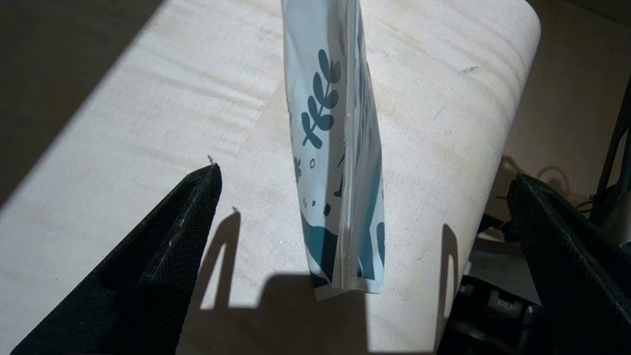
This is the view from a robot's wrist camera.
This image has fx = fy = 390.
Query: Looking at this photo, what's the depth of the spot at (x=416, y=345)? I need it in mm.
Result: 169
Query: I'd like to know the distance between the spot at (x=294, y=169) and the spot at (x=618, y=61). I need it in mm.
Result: 1423
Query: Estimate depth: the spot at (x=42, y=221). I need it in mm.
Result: 173
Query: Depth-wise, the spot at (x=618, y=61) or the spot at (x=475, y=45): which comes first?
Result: spot at (x=475, y=45)
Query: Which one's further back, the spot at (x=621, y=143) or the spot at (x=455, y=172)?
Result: spot at (x=621, y=143)
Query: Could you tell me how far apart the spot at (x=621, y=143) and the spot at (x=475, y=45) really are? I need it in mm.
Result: 235
